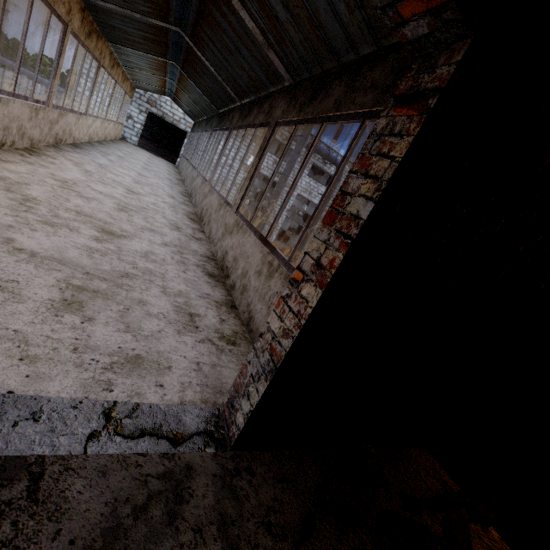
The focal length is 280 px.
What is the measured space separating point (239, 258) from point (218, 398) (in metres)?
2.15

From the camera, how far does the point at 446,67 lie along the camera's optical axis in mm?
1073

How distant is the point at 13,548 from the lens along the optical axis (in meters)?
0.89

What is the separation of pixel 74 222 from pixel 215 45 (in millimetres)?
4290

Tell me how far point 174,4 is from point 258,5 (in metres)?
2.70

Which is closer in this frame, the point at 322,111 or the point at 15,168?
the point at 322,111

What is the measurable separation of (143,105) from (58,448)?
19.7 m

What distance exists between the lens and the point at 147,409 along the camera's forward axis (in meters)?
1.56

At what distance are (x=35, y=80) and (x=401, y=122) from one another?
21.4 ft

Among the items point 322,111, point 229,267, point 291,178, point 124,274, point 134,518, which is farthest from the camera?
point 291,178

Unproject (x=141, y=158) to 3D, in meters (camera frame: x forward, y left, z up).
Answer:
(12.52, 6.09, 5.30)

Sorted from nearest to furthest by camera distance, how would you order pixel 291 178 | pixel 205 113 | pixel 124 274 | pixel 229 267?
1. pixel 124 274
2. pixel 229 267
3. pixel 205 113
4. pixel 291 178

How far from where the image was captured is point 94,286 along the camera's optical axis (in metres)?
2.37

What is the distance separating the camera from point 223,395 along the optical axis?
6.36 feet

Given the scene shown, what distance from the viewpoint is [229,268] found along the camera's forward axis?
3.97 meters

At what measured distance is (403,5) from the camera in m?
1.04

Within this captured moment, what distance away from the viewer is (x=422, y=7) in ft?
3.31

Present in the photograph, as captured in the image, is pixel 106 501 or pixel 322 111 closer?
pixel 106 501

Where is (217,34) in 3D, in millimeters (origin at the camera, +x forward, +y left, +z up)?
(4684, 973, 4091)

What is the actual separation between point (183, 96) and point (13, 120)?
9.74 meters

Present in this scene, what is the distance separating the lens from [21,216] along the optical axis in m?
2.85

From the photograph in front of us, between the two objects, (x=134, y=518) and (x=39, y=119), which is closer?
(x=134, y=518)

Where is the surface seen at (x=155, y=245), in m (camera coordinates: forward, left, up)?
(3.88, 1.68, 0.42)
